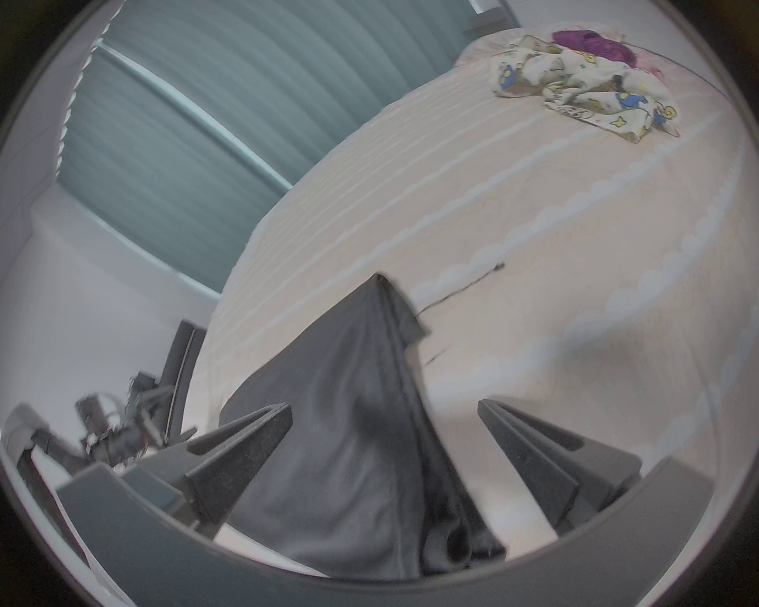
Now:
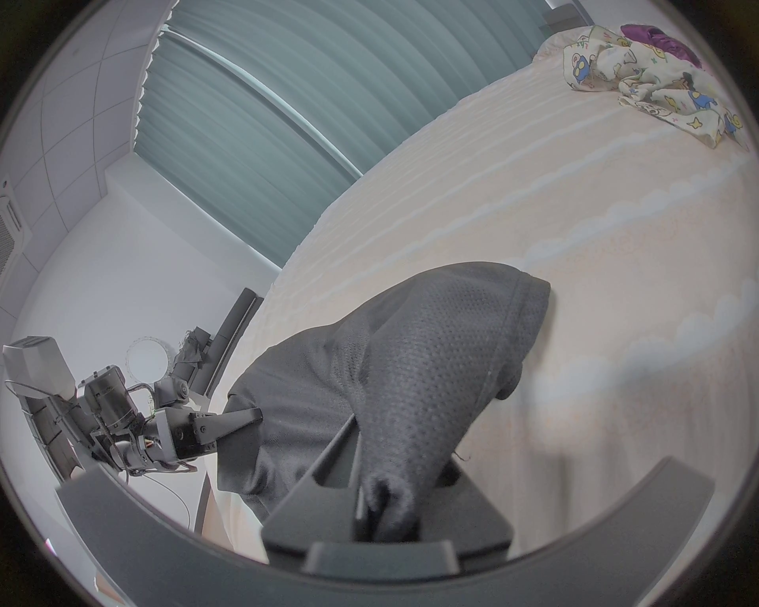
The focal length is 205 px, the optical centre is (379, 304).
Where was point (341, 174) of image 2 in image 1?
[268, 188]
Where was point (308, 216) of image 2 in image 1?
[239, 234]
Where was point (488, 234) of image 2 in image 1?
[434, 244]
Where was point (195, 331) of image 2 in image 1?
[139, 377]
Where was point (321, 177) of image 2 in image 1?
[249, 192]
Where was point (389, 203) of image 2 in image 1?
[328, 217]
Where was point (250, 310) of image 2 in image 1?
[192, 345]
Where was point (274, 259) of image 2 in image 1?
[207, 283]
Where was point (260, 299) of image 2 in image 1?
[201, 331]
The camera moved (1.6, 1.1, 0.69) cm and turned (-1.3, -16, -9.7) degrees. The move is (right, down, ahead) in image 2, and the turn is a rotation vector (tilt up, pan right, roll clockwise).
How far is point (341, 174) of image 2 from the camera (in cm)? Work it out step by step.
Same point in image 1: (268, 188)
Lens distortion: too large to triangulate
Depth by eye ≈ 136.9 cm
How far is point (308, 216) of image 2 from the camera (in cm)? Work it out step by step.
Same point in image 1: (239, 234)
Lens distortion: too large to triangulate
Depth by eye ≈ 170.9 cm
